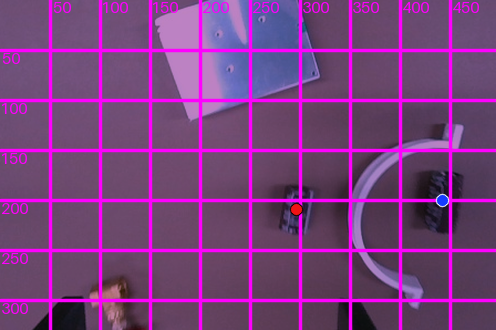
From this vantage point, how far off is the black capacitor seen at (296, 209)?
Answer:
17.2in
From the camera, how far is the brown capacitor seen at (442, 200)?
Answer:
17.1in
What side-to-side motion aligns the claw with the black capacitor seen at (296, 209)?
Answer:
right 2.7in
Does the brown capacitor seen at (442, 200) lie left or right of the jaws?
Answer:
right
